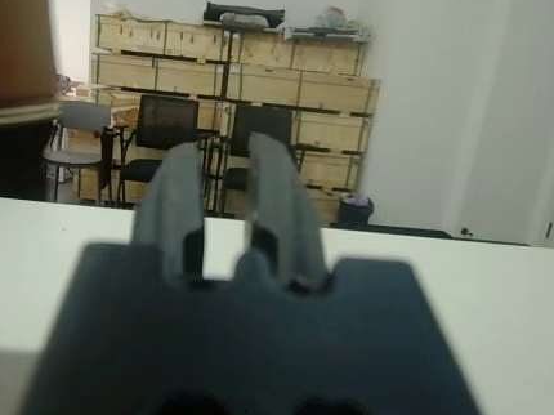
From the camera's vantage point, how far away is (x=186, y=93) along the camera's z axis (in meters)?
2.72

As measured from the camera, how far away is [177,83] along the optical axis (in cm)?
269.8

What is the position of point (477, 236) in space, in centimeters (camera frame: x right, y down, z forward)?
(129.5, 18.2, 272.0)

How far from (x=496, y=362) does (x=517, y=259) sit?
1.067ft

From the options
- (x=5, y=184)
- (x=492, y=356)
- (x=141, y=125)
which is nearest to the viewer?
(x=492, y=356)

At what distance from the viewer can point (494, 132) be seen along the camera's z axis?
2547 millimetres

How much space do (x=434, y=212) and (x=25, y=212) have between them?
272.5cm

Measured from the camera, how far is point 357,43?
9.007ft

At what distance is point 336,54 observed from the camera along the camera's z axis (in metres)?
2.75

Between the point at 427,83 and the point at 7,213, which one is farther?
the point at 427,83

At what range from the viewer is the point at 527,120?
98.75 inches

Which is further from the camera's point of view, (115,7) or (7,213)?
(115,7)

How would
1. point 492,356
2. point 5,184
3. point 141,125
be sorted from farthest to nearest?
point 141,125 → point 5,184 → point 492,356

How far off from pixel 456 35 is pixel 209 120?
5.487ft

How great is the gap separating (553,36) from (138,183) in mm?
2660

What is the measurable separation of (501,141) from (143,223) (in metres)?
2.88

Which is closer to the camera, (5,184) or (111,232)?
(111,232)

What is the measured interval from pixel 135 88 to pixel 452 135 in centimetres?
224.0

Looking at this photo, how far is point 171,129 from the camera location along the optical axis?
8.172ft

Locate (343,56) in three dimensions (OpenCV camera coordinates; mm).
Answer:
(474, -1091, 2760)

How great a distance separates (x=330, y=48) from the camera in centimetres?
272.6

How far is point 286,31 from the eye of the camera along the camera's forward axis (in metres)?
2.63

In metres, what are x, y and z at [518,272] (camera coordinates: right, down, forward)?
(0.346, 0.092, 0.612)
